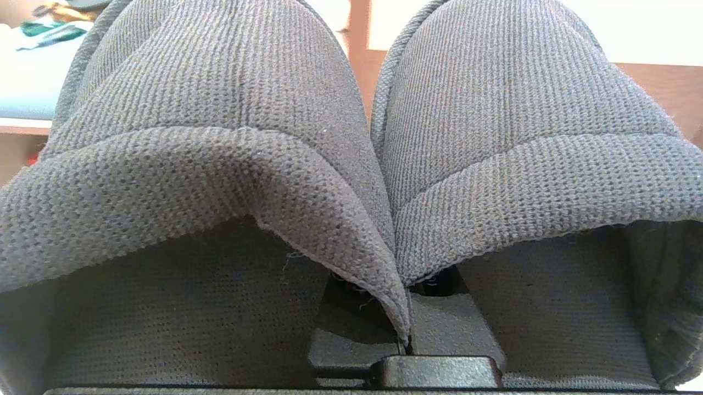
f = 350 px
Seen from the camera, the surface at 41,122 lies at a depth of 67.4 cm.
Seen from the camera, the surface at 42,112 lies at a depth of 67.3 cm.
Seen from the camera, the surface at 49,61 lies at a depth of 66.0 cm.
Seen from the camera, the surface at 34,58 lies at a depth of 66.0 cm.
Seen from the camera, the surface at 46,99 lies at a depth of 66.2 cm.
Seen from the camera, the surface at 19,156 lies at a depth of 83.6 cm.
